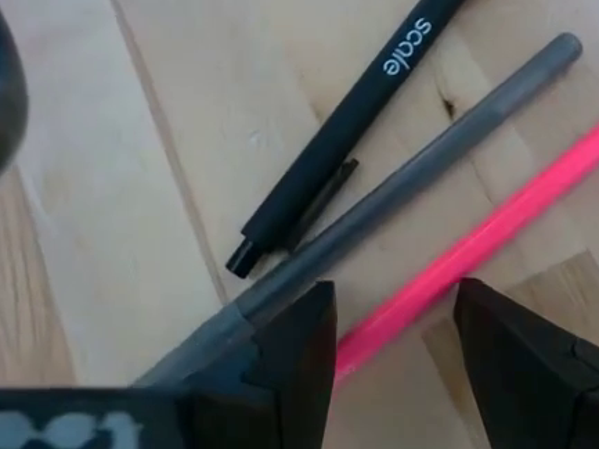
Operator: If the pink pencil at pixel (x=512, y=222) were spun around to face directly away from the black pen at pixel (x=360, y=111), which side of the picture would it be facing, right or left?
Robot: right
Operator: If a flashlight at the pink pencil at pixel (x=512, y=222) were aimed straight at the black pen at pixel (x=360, y=111), which way across the photo would its beam point, left or right?
Robot: left
Operator: Moving the grey pencil at pixel (x=429, y=173) which way, right or left, would make it more off-centre in the picture?
Robot: right
